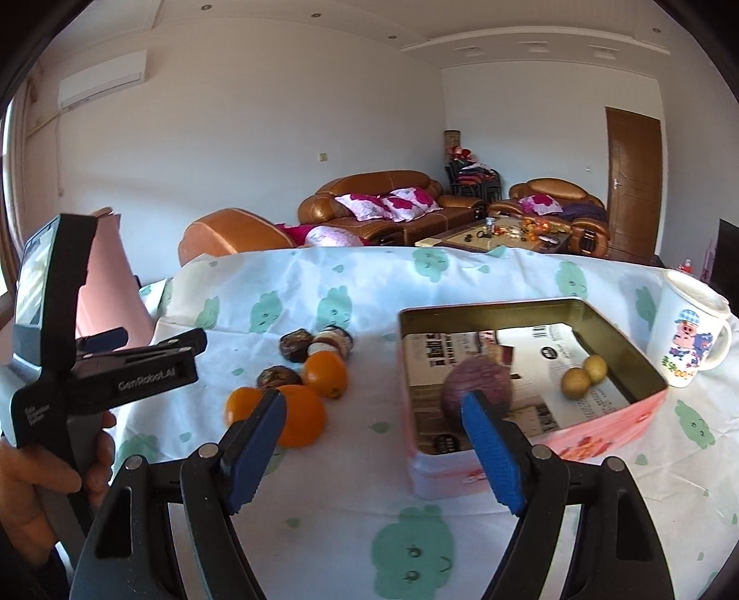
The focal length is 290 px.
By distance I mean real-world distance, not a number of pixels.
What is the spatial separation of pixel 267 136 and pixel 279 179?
1.480 ft

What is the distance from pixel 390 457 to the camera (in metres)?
0.173

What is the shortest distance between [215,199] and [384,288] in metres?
2.329

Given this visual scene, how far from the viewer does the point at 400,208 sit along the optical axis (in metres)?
2.564

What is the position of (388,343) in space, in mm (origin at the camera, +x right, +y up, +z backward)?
(15, -26, -284)

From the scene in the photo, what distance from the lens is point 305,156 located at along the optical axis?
7.963ft

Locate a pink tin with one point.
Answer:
[485,309]

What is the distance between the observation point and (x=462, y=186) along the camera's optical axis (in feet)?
11.796

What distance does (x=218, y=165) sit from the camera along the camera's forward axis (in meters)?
1.875

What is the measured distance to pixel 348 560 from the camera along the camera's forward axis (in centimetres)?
11.0

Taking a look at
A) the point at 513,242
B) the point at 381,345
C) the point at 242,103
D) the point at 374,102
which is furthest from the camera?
the point at 374,102

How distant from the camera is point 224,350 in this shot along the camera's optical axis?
296mm

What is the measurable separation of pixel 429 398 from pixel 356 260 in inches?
7.71

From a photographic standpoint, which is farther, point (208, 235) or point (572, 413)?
point (208, 235)

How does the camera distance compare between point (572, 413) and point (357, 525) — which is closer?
point (357, 525)

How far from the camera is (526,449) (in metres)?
0.070

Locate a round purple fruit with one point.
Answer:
[477,385]

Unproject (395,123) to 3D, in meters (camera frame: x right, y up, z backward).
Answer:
(0.287, 2.523, -3.056)

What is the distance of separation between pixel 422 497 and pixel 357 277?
9.84 inches

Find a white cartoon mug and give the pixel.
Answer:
(688, 341)
